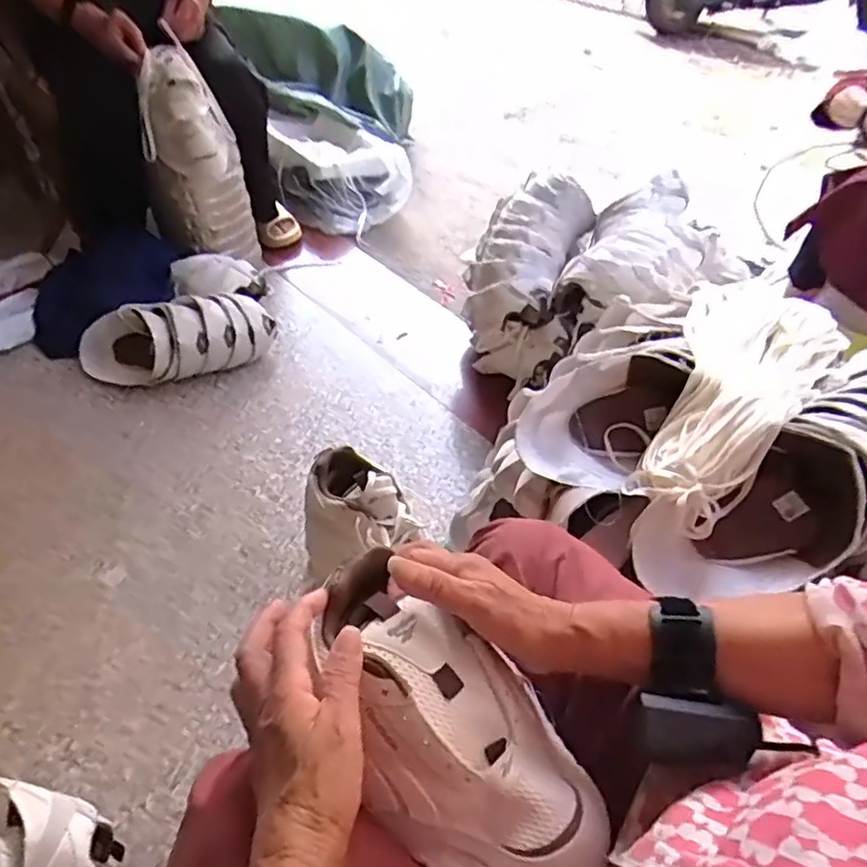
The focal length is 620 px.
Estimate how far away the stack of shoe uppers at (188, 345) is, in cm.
119.3
